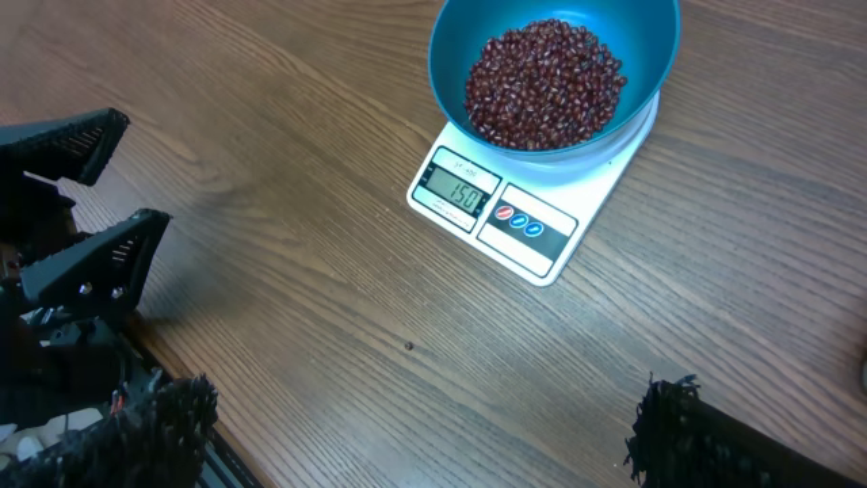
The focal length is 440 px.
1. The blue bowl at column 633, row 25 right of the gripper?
Yes.
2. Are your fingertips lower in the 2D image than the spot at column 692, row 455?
No.
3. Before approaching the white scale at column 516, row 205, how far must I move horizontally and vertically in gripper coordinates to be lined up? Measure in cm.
Move the gripper 7.1 centimeters to the right and 5.4 centimeters down.
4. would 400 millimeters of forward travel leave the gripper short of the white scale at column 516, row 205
No.
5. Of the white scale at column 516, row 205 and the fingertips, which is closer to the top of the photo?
The white scale at column 516, row 205 is closer to the top edge than the fingertips.
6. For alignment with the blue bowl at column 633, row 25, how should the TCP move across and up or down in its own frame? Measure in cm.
The sideways and vertical offset from the gripper's axis to the blue bowl at column 633, row 25 is 14.9 centimeters to the right and 8.3 centimeters up.
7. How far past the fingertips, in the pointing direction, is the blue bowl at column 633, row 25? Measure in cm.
That'd be 29.0 centimeters.
